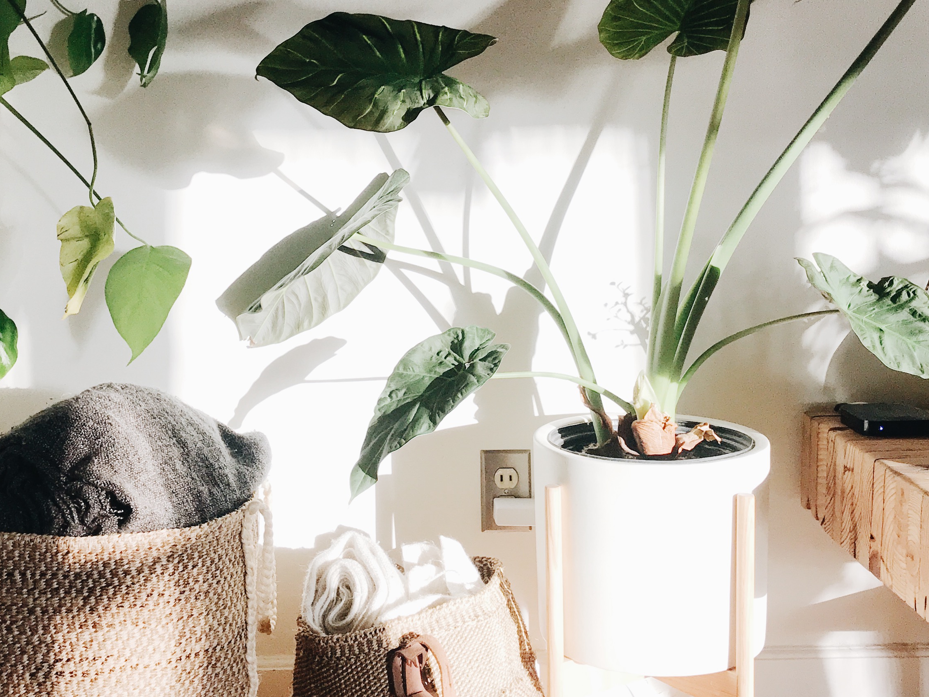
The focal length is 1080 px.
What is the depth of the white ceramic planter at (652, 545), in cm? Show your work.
Endpoints: (713, 421), (713, 671)
Actual size: about 29.7 cm
Apparent size = 671 - 421 = 250 px
Distance = focal length * actual size / apparent size = 1080 * 29.7 / 250 = 128.3 cm
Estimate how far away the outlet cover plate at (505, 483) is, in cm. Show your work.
Endpoints: (505, 449), (506, 525)
Actual size: about 11.4 cm
Apparent size = sqrt((506 - 505)^2 + (525 - 449)^2) = 76 px
Distance = focal length * actual size / apparent size = 1080 * 11.4 / 76 = 162.0 cm
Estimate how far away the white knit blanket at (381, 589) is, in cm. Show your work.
Endpoints: (300, 613), (469, 557)
Actual size: about 22.7 cm
Apparent size = sqrt((469 - 300)^2 + (613 - 557)^2) = 178 px
Distance = focal length * actual size / apparent size = 1080 * 22.7 / 178 = 137.7 cm
